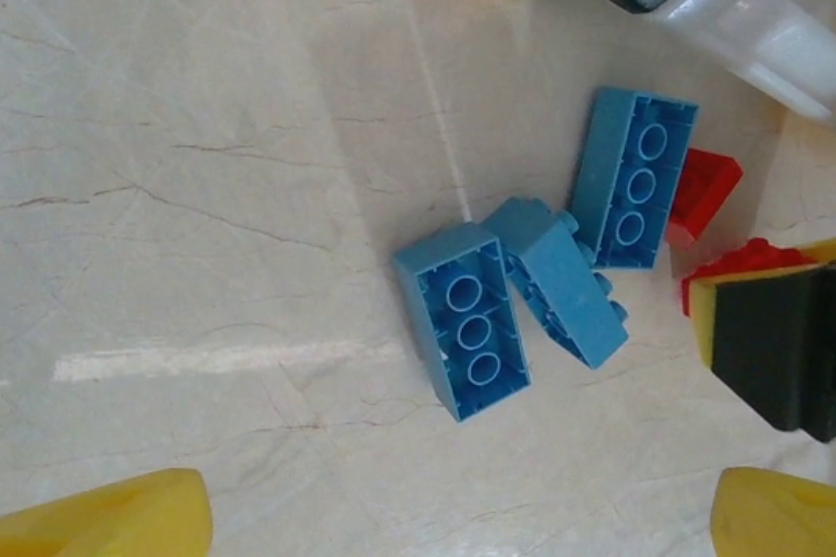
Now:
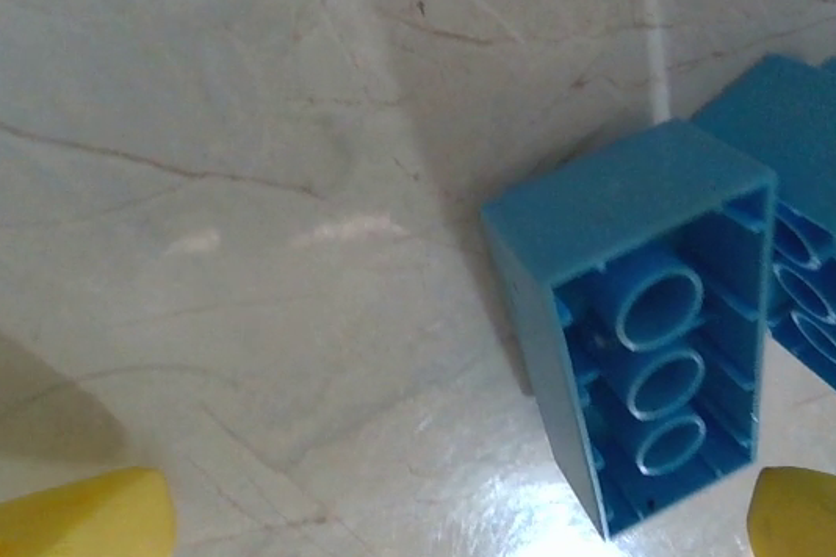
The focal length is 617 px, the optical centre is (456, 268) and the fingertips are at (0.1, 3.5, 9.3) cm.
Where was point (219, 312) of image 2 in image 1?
[284, 299]
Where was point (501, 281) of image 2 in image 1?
[403, 292]
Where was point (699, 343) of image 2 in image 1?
[492, 320]
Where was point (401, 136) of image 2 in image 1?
[360, 227]
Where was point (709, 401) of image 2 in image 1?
[504, 352]
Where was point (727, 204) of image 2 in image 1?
[481, 248]
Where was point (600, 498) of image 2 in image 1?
[452, 394]
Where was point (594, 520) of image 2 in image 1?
[450, 410]
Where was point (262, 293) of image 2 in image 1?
[302, 292]
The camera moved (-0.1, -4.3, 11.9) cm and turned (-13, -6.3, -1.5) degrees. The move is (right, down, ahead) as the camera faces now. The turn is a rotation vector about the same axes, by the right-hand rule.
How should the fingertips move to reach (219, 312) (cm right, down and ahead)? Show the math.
Same point in image 1: (284, 299)
Lens distortion: small
Without the rotation = (284, 299) rotated by (13, 6.3, 1.5) degrees = (355, 155)
Disparity in y = 155 − 312 = -157 px
Pixels from centre = 155 − 268 = -113 px
Depth = (focal length × move down − pixels from centre × move ahead) / disparity = (617 × (-4.3) − (-113) × 11.9) / (-157) = (-2653.1 − (-1344.7)) / (-157) = -1308.4 / (-157) = 8.3 cm
Right of the camera = (x − centre x) × depth / focal length = (219 − 456) × 8.3 / 617 = -3.2 cm
Down from the camera = (y − centre y) × depth / focal length = (312 − 268) × 8.3 / 617 = 0.6 cm
Offset = (right, down, depth) − fingertips = (-3.2, 0.6, 8.3) − (0.1, 3.5, 9.3) = (-3.3, -2.9, -1.0) cm
Between the fingers? no
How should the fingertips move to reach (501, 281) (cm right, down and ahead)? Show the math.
Same point in image 1: (403, 292)
Lens distortion: small
Without the rotation = (403, 292) rotated by (13, 6.3, 1.5) degrees = (472, 150)
Disparity in y = 150 − 281 = -131 px
Pixels from centre = 150 − 268 = -118 px
Depth = (focal length × move down − pixels from centre × move ahead) / disparity = (617 × (-4.3) − (-118) × 11.9) / (-131) = (-2653.1 − (-1404.2)) / (-131) = -1248.9 / (-131) = 9.5 cm
Right of the camera = (x − centre x) × depth / focal length = (501 − 456) × 9.5 / 617 = 0.7 cm
Down from the camera = (y − centre y) × depth / focal length = (281 − 268) × 9.5 / 617 = 0.2 cm
Offset = (right, down, depth) − fingertips = (0.7, 0.2, 9.5) − (0.1, 3.5, 9.3) = (0.6, -3.3, 0.2) cm
Between the fingers? no
